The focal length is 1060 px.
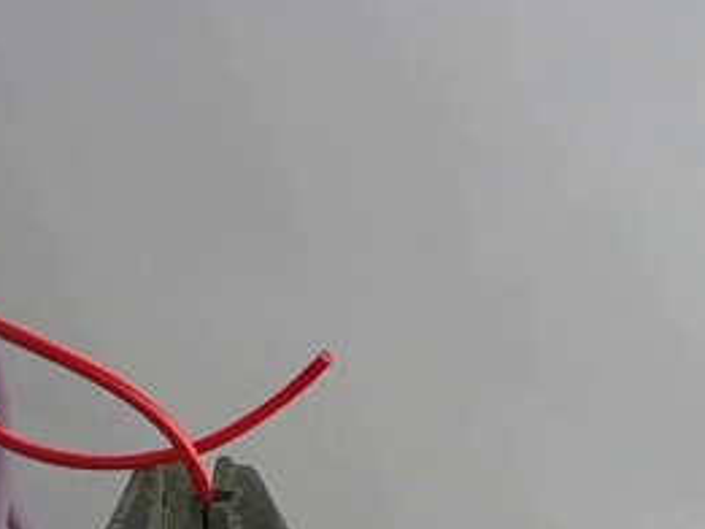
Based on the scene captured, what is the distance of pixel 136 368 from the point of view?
0.788m

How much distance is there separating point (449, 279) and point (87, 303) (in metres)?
0.268

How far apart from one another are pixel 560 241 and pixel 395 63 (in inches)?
6.58

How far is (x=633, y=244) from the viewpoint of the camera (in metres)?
0.753

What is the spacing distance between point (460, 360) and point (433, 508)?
0.114 metres

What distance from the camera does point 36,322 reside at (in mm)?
788

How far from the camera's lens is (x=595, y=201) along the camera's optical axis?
0.751 meters

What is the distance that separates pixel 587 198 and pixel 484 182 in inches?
2.74

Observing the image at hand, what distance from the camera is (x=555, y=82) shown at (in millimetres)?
743

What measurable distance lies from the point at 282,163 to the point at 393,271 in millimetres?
110

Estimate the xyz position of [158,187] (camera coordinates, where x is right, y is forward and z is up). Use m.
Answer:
(-0.143, 0.769, 0.056)

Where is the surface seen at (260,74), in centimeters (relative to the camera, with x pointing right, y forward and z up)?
(-6.6, 75.5, 13.3)

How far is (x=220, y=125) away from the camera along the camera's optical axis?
761mm

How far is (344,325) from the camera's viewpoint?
77.3cm

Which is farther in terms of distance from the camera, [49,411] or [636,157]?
[49,411]

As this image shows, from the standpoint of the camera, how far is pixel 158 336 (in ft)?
2.571

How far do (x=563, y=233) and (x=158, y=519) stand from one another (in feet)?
2.189

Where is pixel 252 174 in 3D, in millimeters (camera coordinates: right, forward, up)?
(-73, 764, 64)

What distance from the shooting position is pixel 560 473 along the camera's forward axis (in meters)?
0.777
